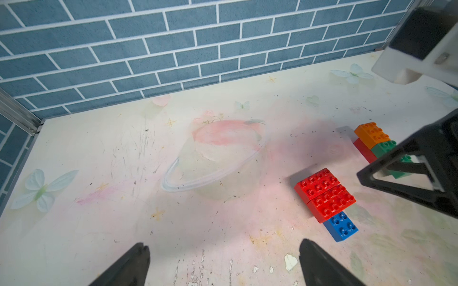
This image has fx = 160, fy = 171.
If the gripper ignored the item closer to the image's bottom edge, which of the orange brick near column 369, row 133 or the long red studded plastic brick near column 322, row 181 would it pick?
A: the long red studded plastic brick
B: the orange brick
B
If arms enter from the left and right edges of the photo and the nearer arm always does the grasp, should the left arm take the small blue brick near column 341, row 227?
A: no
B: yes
A
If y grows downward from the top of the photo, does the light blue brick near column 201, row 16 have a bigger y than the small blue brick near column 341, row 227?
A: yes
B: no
B
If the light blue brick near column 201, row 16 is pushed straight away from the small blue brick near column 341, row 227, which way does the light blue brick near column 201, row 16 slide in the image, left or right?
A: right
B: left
B
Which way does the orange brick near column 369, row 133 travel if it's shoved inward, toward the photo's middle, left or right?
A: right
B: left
B
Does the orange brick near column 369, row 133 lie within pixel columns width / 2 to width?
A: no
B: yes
B
